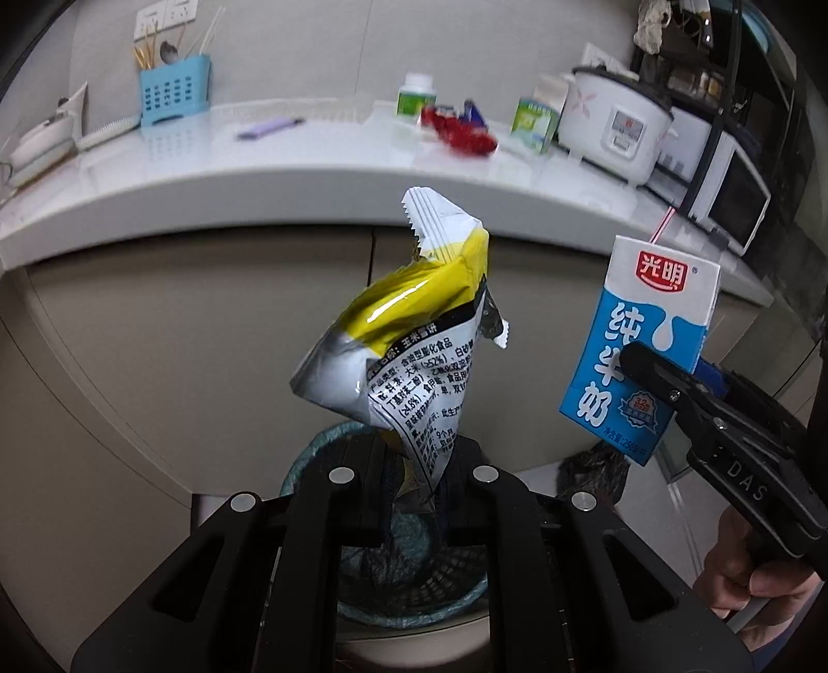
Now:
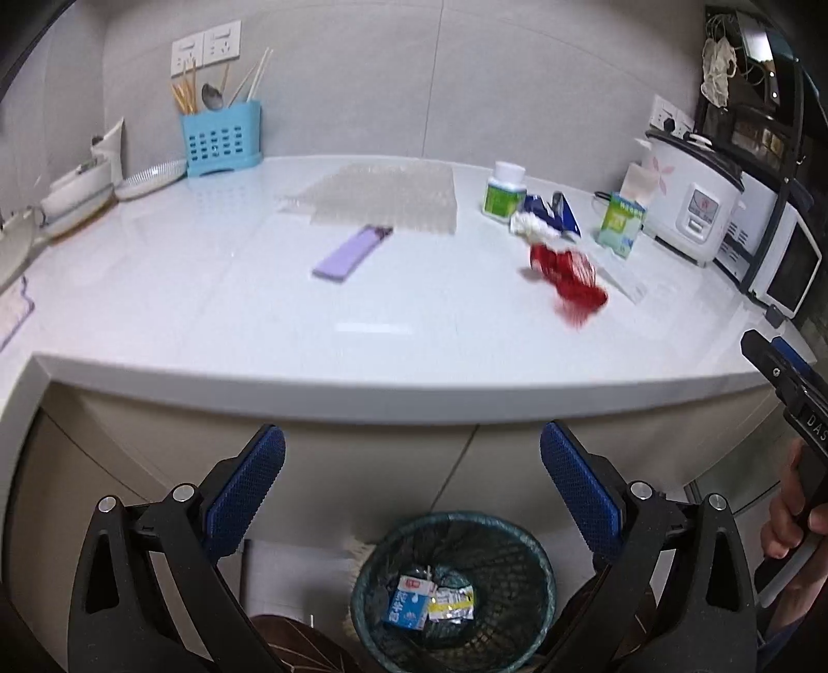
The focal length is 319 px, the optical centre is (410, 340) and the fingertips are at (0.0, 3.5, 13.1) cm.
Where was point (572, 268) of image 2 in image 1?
[459, 125]
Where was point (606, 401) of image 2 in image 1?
[491, 212]
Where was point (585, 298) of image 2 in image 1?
[472, 144]
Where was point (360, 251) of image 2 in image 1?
[274, 125]
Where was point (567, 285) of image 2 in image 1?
[456, 137]
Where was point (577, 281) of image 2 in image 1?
[465, 134]
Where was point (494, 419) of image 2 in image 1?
[380, 219]
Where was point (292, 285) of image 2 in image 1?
[213, 143]
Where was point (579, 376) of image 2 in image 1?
[452, 173]
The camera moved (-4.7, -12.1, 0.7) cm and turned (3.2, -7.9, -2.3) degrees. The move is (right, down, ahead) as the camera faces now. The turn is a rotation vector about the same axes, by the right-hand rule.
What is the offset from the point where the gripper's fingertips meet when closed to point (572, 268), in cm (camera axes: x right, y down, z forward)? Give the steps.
Same point in image 1: (459, 125)
Lens distortion: too large to triangulate
Depth ≈ 23.9 cm
Right of the camera ≈ 13.6 cm
Down from the camera ≈ -6.0 cm
Offset = (right, down, depth) - fingertips = (13.6, -6.0, 23.9) - (0.0, 3.5, 13.1) = (13.6, -9.5, 10.8) cm
Would closing now pinch that exact spot? no
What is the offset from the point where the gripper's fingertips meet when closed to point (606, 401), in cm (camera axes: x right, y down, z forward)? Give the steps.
Same point in image 1: (491, 212)
Lens distortion: too large to triangulate
Depth ≈ 19.6 cm
Right of the camera ≈ 14.2 cm
Down from the camera ≈ 4.5 cm
Offset = (right, down, depth) - fingertips = (14.2, 4.5, 19.6) - (0.0, 3.5, 13.1) = (14.2, 1.0, 6.5) cm
Would closing now pinch that exact spot? no
